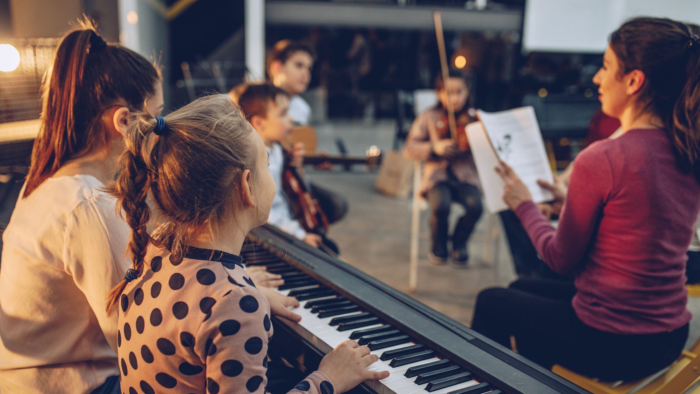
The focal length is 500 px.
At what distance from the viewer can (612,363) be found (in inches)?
46.8

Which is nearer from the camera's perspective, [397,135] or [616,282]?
[616,282]

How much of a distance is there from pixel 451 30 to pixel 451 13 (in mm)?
209

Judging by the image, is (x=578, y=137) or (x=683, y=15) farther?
(x=683, y=15)

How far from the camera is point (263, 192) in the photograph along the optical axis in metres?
0.89

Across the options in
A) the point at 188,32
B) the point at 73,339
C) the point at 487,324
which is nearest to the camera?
the point at 73,339

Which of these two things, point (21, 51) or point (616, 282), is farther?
point (21, 51)

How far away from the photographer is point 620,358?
3.88ft

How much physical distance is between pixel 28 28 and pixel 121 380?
3.51 meters

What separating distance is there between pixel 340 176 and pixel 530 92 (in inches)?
101

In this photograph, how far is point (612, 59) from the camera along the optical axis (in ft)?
4.16

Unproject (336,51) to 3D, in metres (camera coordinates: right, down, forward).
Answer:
(-0.17, -1.80, 6.18)

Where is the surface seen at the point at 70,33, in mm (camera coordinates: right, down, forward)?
(-585, -341, 1048)

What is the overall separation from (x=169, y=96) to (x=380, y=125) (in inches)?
113

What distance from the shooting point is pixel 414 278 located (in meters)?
2.95

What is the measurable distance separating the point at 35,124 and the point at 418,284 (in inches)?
85.6

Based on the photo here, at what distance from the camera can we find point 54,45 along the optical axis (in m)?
2.08

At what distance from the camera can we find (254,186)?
2.85 ft

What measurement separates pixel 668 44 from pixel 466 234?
213 centimetres

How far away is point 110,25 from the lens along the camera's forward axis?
420cm

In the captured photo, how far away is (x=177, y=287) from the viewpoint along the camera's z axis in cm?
79

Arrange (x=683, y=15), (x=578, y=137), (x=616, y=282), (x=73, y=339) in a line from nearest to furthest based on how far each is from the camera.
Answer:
(x=73, y=339), (x=616, y=282), (x=578, y=137), (x=683, y=15)

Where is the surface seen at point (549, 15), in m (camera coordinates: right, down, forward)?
(2.27, -2.08, 5.72)
